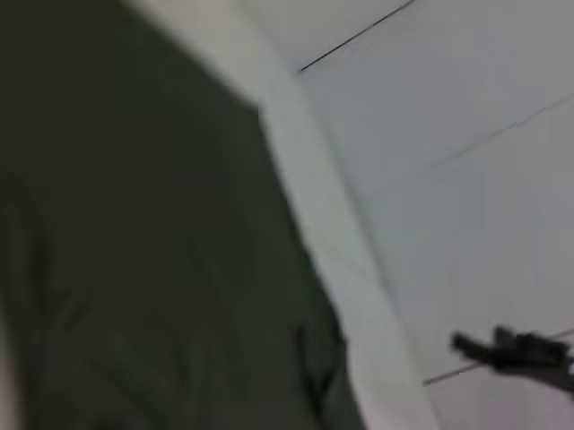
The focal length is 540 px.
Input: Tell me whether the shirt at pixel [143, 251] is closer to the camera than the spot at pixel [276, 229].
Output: yep
